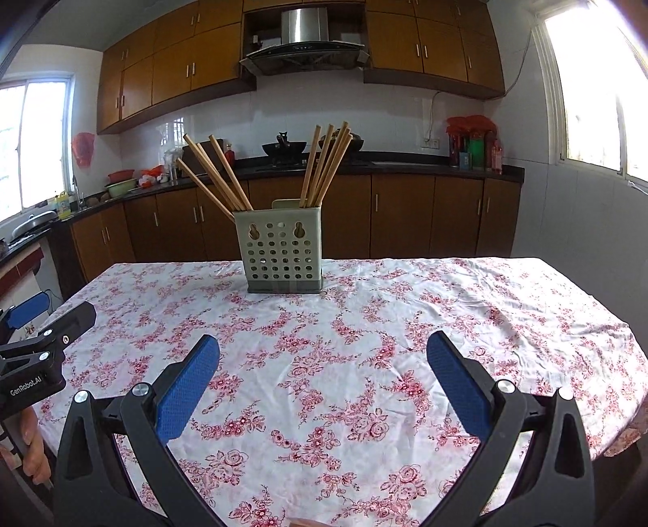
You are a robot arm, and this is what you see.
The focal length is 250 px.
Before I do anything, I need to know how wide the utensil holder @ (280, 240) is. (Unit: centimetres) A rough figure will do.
about 13 centimetres
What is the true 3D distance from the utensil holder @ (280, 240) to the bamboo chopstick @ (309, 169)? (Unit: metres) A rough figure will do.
about 0.12 metres
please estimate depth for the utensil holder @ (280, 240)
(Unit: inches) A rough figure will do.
about 15 inches
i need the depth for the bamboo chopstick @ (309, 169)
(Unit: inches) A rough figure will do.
about 12 inches
